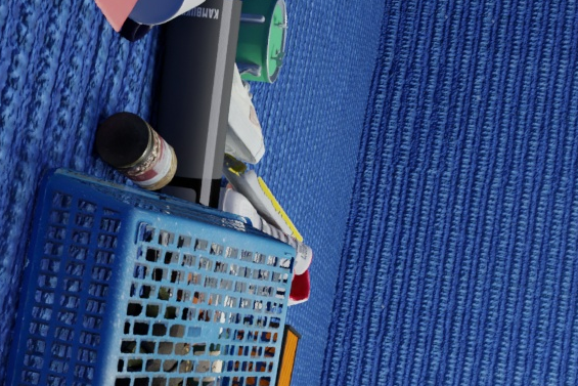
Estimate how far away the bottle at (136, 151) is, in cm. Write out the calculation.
Edges: (99, 124), (174, 175)
Real span across the line of sight ≈ 9.3 cm
Span in pixels = √((174 - 99)² + (175 - 124)²) = 91 px
Focal length ≈ 940 px
Depth = focal length × real span / span in pixels = 940 × 9.3 / 91 = 96.1 cm
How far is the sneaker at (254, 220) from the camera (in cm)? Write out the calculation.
Edges: (227, 185), (308, 300)
Real span across the line of sight ≈ 18.5 cm
Span in pixels = √((308 - 227)² + (300 - 185)²) = 141 px
Depth = focal length × real span / span in pixels = 940 × 18.5 / 141 = 123.3 cm
